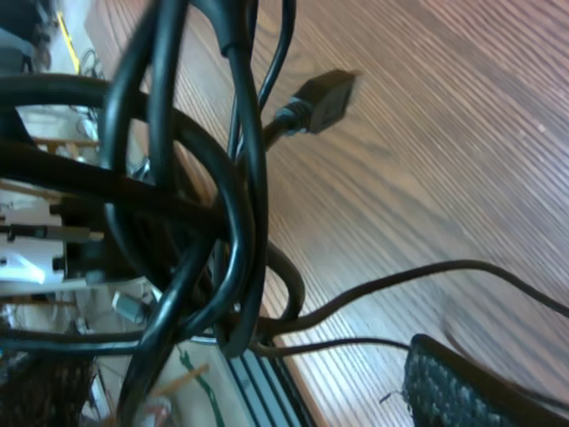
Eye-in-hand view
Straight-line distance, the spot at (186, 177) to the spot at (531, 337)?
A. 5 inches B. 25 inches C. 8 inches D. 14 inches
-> D
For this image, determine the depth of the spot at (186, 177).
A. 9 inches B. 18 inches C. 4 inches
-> B
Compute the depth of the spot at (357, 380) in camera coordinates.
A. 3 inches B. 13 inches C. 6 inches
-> B
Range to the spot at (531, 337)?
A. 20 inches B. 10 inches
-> B
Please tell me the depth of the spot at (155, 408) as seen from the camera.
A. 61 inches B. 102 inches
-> A
